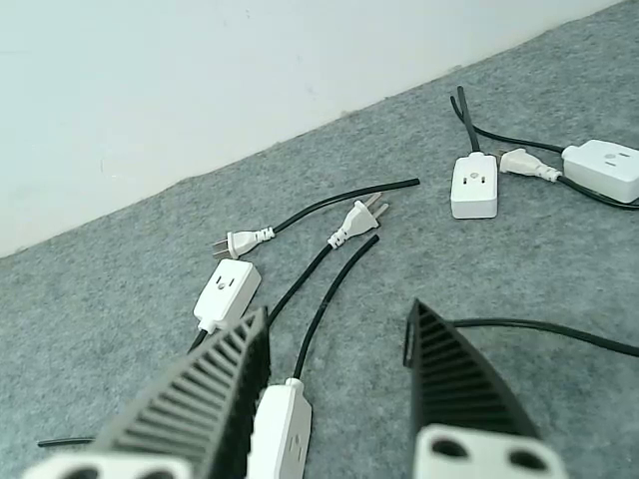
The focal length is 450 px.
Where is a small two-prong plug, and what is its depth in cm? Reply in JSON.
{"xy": [360, 220], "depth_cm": 33.7}
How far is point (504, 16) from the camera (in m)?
0.452
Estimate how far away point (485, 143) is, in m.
0.375
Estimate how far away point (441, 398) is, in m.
0.090
